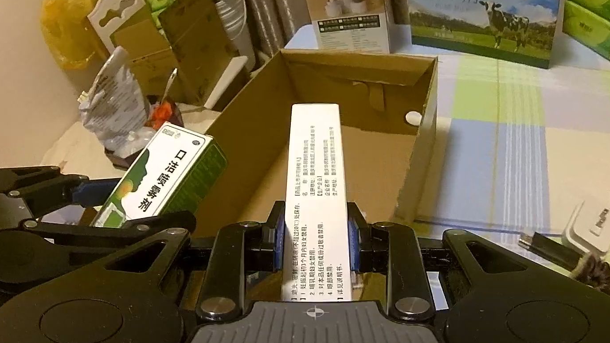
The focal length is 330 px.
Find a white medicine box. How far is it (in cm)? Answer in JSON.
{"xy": [315, 178], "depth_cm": 13.4}
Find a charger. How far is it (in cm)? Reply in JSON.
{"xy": [590, 223], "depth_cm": 25.5}
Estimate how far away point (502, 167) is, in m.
0.376
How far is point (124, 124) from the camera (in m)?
1.013
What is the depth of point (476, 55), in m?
0.550
